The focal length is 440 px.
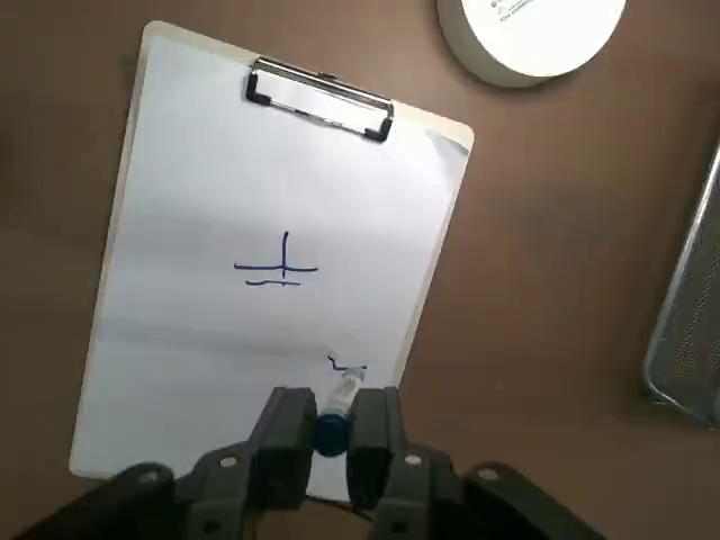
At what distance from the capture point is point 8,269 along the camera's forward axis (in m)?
0.271

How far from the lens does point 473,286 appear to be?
337 millimetres

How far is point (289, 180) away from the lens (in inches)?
11.43

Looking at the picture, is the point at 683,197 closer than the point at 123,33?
No

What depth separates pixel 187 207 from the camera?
28.2 centimetres

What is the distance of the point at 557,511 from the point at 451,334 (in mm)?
260

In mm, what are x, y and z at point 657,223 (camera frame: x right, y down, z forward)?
(244, -43, 358)

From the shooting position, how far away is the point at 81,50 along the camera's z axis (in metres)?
0.254

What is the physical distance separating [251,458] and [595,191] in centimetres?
33.5

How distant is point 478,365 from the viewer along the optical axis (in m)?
0.354

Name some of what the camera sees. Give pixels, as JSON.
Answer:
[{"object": "blue pen", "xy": [339, 408]}]

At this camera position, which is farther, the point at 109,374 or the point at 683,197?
the point at 683,197

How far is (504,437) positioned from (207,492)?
34.0cm

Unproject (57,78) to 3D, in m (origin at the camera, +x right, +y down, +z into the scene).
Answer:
(-0.180, -0.116, 0.255)

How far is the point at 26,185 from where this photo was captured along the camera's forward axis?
0.263 metres

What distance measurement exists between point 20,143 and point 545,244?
362 mm

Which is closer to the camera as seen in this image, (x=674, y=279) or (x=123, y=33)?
(x=123, y=33)

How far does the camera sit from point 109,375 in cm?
29.7
